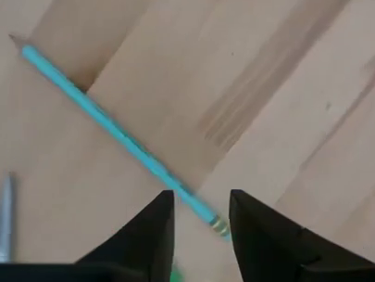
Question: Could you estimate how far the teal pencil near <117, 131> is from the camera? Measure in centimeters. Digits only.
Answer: 18.7

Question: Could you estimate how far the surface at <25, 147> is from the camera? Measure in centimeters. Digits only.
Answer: 18.8

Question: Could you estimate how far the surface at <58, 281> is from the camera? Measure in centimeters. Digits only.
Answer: 3.4

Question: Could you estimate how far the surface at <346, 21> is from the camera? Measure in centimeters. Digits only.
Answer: 19.1

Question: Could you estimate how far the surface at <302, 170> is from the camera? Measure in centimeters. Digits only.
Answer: 20.4

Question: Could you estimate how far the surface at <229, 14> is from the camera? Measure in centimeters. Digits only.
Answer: 18.5

